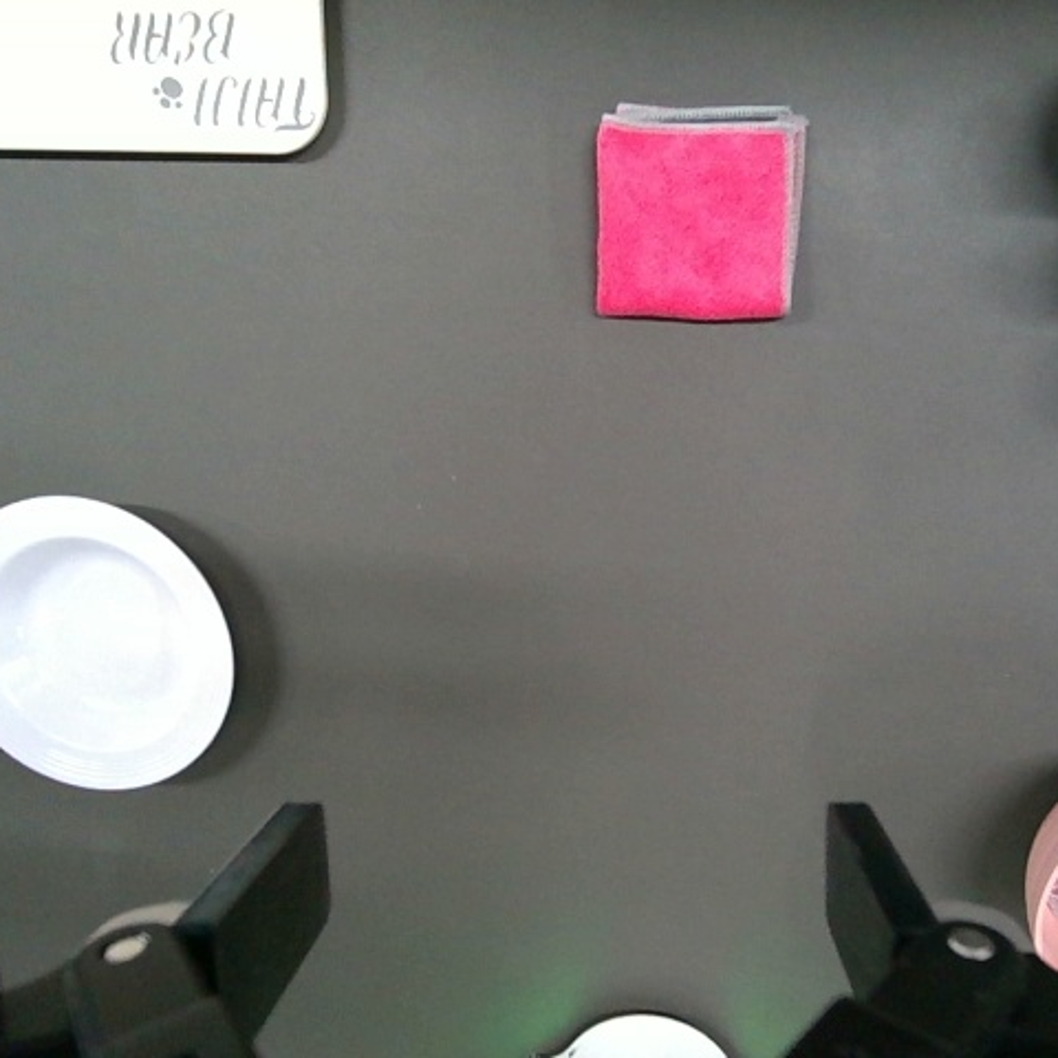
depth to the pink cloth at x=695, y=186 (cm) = 51.0
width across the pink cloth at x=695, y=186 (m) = 0.119
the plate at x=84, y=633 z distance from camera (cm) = 62.4
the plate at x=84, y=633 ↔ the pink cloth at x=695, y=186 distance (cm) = 53.5
